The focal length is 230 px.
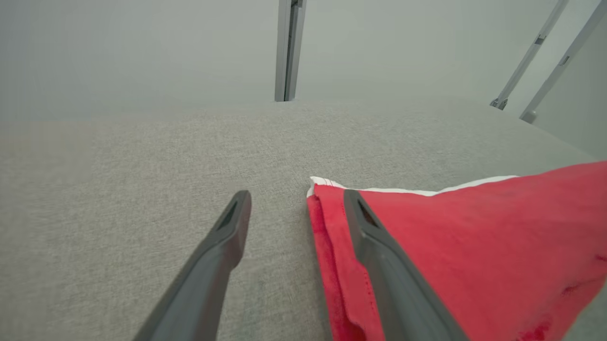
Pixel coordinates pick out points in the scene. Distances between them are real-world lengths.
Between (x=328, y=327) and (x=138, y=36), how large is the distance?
60.5cm

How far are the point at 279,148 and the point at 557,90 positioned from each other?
115.3 cm

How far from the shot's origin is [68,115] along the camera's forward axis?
488 millimetres

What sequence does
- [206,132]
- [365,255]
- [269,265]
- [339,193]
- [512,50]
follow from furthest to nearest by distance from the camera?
[512,50]
[206,132]
[339,193]
[269,265]
[365,255]

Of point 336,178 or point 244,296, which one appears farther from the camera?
point 336,178

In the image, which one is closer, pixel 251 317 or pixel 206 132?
pixel 251 317

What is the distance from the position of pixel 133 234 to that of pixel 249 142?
13.8 centimetres

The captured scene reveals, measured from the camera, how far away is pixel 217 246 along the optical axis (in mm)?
74

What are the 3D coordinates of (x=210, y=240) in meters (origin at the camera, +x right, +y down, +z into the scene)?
(-0.031, 0.020, 0.076)

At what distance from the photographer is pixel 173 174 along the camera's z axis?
0.661 feet

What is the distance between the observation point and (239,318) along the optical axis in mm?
126

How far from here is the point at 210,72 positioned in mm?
549

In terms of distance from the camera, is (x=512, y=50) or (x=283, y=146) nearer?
(x=283, y=146)

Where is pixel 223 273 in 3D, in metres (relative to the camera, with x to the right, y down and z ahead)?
(-0.025, 0.029, 0.073)

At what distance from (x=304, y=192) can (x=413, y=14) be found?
72.7cm

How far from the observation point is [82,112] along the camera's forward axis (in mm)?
495

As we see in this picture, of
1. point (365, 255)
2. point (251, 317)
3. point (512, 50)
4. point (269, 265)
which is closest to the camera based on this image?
point (365, 255)

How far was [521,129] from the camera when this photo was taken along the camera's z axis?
0.434 m

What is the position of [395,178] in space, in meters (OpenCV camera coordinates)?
(0.095, -0.003, 0.237)

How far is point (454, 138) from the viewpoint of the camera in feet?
1.102

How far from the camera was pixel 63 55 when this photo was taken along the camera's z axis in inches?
16.54

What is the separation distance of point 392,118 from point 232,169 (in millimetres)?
263
